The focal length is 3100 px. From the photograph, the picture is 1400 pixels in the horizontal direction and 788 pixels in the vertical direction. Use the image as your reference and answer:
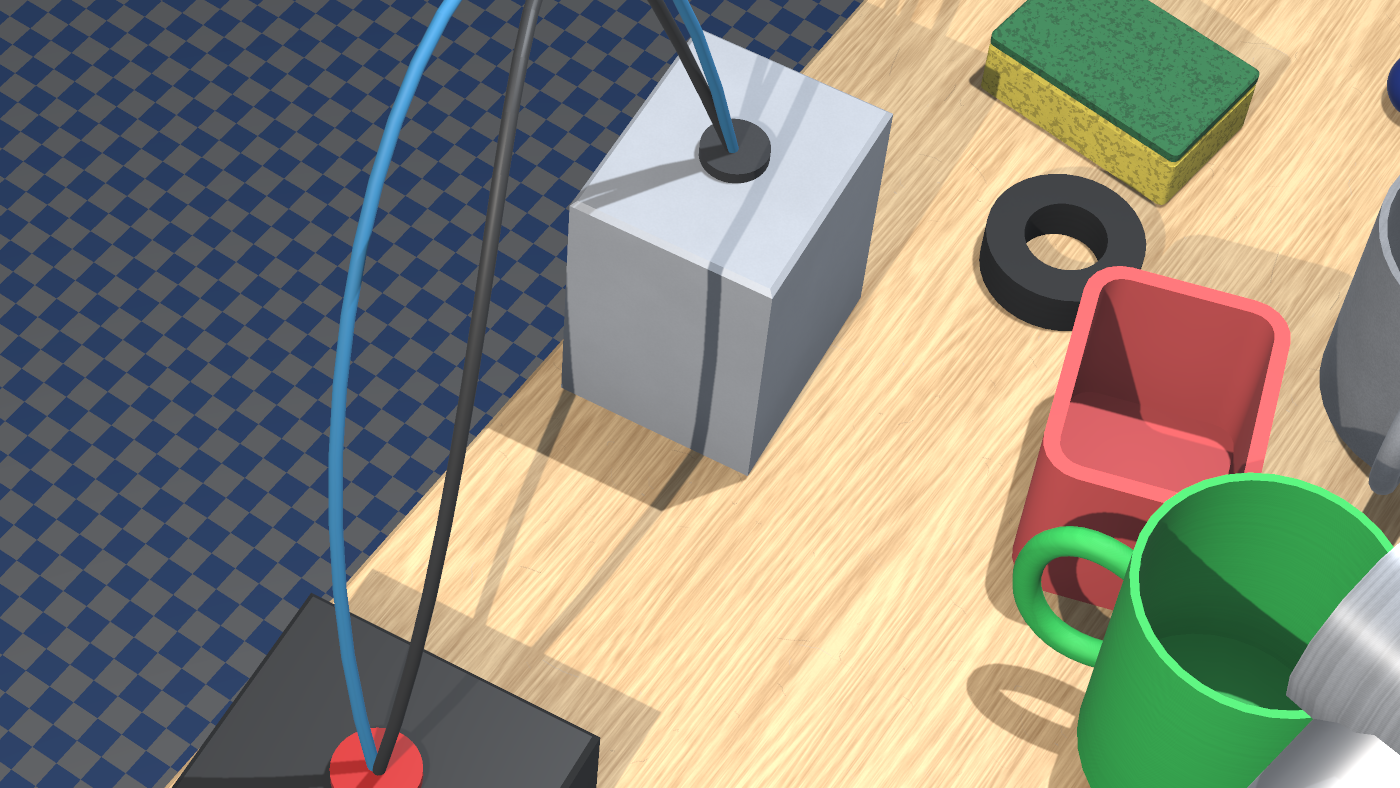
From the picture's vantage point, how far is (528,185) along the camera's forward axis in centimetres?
224.2

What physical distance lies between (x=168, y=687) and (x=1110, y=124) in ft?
3.211

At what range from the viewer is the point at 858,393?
1.151 metres

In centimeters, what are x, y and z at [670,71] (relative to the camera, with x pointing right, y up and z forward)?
(-1.0, 11.3, 108.8)

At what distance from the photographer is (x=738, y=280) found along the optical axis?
1039mm

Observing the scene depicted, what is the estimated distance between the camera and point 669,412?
1.119 metres

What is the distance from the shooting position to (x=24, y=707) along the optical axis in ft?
6.474

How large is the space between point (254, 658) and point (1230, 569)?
3.479ft

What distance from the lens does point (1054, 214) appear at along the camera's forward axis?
1.190m

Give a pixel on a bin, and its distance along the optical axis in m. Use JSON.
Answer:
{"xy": [1149, 411], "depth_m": 1.151}

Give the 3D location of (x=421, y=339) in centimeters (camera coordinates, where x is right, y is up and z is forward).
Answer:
(-19.4, 3.8, 215.7)

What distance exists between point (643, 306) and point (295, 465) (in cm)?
104.9

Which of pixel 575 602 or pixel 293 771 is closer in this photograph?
pixel 293 771

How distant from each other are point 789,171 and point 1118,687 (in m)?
0.209

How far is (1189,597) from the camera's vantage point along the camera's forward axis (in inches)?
42.29

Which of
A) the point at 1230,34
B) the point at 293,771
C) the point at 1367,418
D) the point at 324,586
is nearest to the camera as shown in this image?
the point at 293,771

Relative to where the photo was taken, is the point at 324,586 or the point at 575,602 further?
the point at 324,586

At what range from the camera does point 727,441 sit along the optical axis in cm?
111.4
